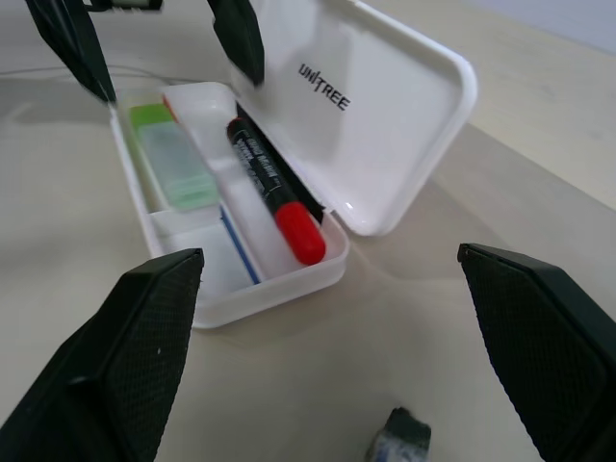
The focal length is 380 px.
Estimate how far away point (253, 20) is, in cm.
18.9
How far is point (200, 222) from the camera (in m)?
0.199
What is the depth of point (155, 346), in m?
0.070
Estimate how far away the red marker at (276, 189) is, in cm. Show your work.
Physical size ≈ 1.5 cm
Edge pixels: (262, 198), (287, 184)
Size in pixels = √((287 - 262)² + (198 - 184)²) = 29 px
Distance = focal length · physical size / size in pixels = 380 · 1.5 / 29 = 19.7 cm
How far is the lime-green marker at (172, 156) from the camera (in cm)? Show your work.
Physical size ≈ 2.6 cm
Edge pixels: (151, 167), (193, 147)
Size in pixels = √((193 - 151)² + (167 - 147)²) = 47 px
Distance = focal length · physical size / size in pixels = 380 · 2.6 / 47 = 21.0 cm
